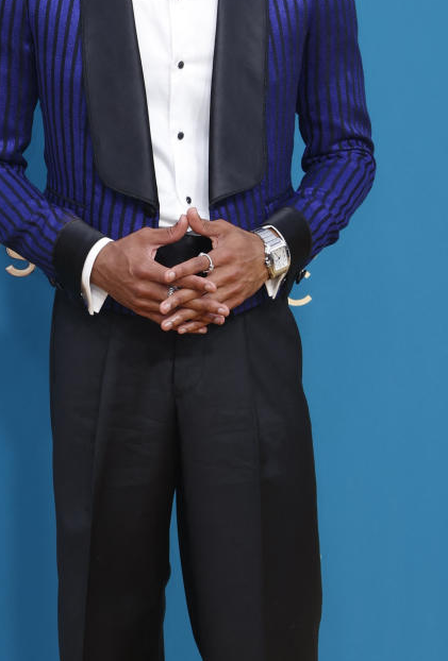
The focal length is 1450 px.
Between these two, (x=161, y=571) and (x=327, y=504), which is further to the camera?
(x=327, y=504)

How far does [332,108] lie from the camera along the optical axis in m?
2.10

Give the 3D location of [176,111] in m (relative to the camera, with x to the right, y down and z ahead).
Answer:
(-0.06, -0.29, 1.94)

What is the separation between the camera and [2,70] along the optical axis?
200 centimetres

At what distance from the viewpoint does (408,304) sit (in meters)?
2.74

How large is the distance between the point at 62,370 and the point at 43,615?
806mm

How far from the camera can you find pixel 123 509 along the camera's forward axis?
200 cm

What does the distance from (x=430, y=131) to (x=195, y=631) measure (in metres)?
1.09

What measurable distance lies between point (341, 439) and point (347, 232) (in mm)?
398

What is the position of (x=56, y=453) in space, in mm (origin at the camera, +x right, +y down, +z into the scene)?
(-238, 175, 2058)

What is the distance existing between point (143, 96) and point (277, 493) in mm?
578

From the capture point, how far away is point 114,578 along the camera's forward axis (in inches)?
79.8

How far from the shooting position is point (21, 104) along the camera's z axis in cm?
202

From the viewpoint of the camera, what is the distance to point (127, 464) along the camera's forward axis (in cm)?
199

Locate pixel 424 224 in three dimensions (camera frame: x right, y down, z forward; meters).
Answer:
(0.37, -0.20, 2.71)

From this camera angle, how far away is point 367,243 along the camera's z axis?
2690 mm

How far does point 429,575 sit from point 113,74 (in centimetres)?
135

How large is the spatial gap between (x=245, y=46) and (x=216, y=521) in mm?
647

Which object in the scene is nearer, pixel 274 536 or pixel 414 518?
pixel 274 536

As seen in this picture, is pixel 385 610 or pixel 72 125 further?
pixel 385 610

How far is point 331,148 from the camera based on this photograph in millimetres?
2112
